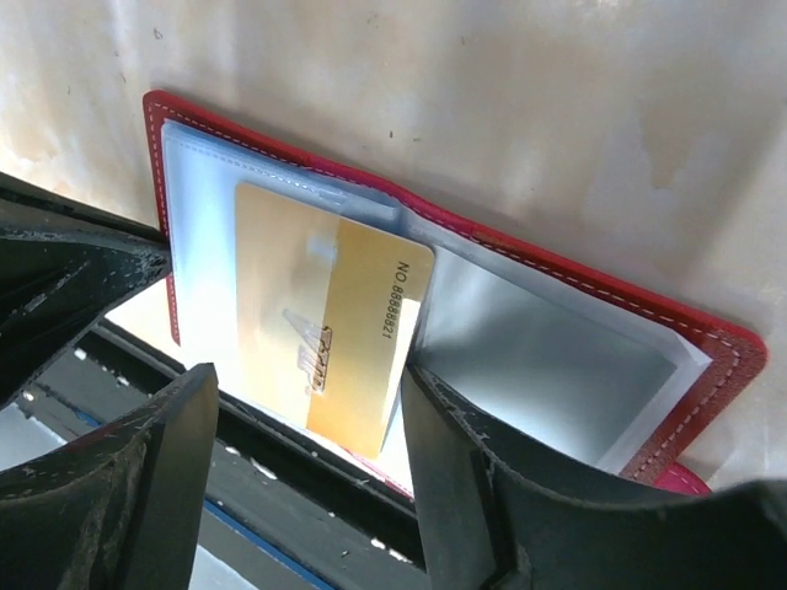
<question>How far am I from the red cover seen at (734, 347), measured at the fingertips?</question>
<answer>Roughly 9.7 cm.</answer>
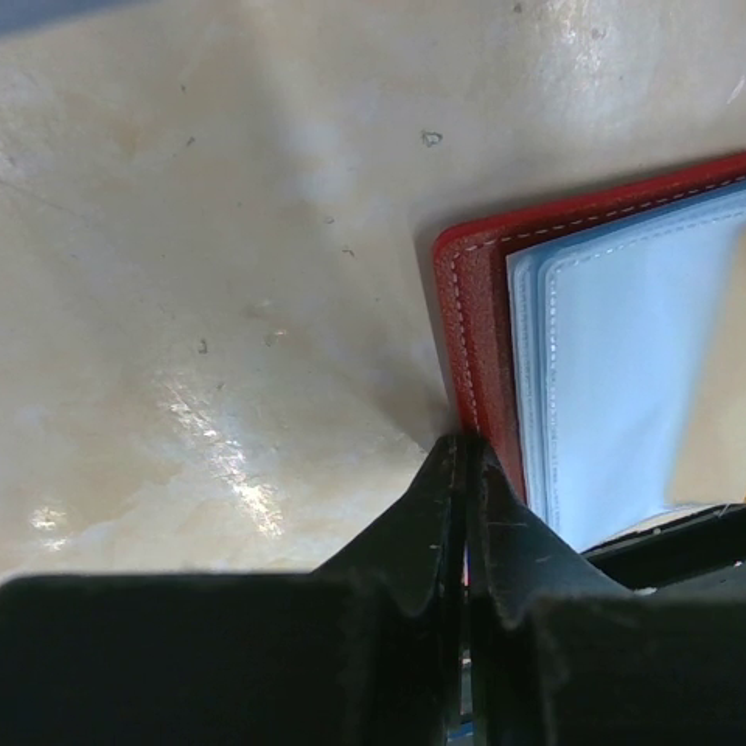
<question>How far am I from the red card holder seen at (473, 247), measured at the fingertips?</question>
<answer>Roughly 5.5 cm.</answer>
